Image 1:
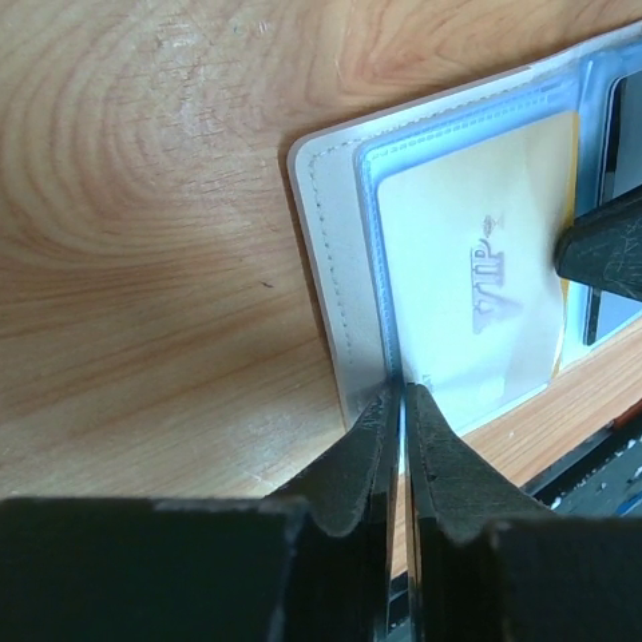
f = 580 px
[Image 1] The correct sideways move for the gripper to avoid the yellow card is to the left.
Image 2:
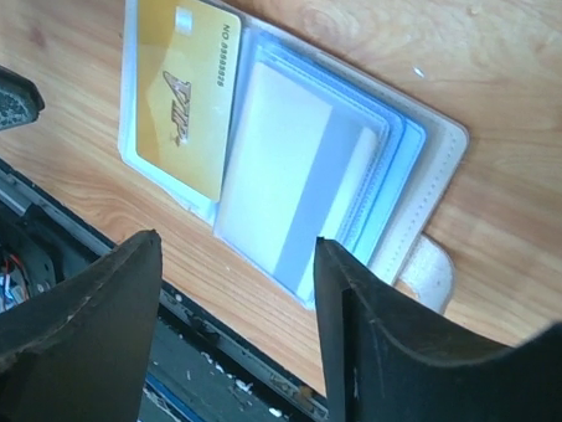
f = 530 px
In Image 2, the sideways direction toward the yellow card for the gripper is left.
